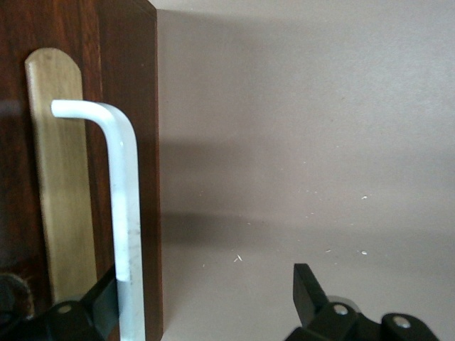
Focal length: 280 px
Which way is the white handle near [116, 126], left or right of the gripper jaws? Left.
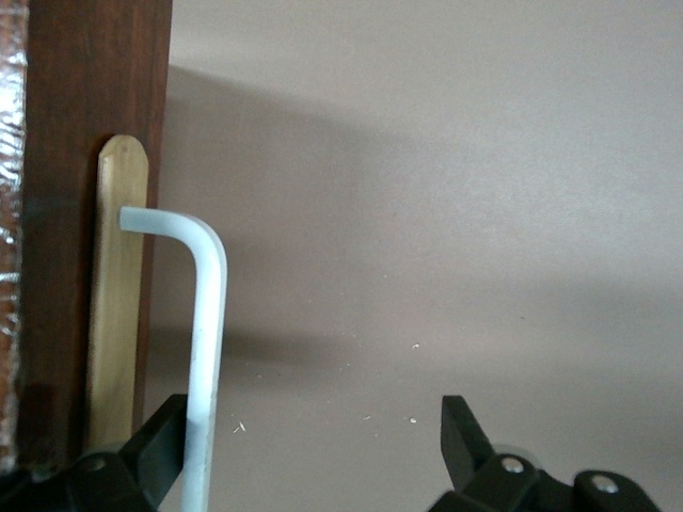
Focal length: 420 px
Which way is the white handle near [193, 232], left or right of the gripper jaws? Left.
